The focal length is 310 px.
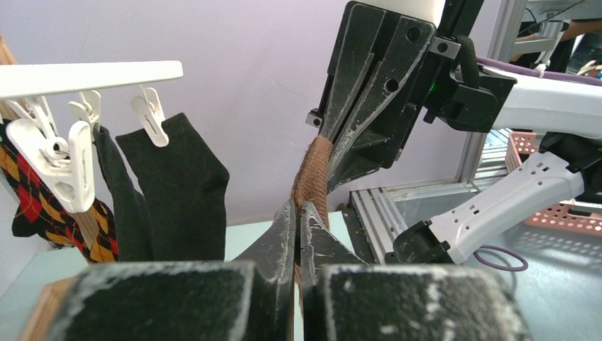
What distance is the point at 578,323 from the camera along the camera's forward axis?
1.559ft

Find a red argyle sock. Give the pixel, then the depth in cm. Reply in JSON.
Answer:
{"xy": [28, 209], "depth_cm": 39.8}

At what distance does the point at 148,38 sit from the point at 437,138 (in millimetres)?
646

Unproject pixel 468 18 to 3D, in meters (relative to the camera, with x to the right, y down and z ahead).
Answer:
(0.140, -0.128, 0.254)

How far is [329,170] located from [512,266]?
22.74 inches

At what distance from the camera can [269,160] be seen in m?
0.71

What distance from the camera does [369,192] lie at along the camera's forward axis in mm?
780

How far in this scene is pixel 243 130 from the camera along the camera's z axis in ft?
2.16

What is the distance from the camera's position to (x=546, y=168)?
403 millimetres

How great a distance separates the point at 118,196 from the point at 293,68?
398mm

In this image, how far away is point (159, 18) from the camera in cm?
52.1

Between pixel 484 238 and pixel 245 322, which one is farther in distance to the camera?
pixel 484 238

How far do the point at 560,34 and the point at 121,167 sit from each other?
98.1 cm

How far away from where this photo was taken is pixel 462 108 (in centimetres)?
27.9

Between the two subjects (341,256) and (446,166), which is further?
(446,166)

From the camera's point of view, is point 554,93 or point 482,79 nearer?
point 482,79

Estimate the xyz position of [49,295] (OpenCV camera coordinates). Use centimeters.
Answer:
(-45.1, 22.1, 53.8)

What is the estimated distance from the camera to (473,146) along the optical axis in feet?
2.40
